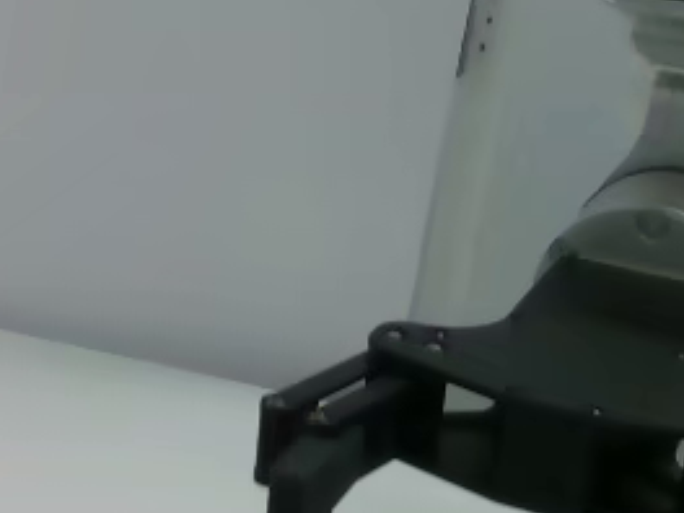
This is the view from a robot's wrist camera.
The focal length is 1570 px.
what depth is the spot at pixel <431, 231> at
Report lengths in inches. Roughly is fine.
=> 34
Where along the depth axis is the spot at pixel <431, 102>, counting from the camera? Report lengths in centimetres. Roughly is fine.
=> 82
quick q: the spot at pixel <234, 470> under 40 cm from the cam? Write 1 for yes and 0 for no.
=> 0
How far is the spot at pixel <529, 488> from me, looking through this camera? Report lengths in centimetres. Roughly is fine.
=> 36
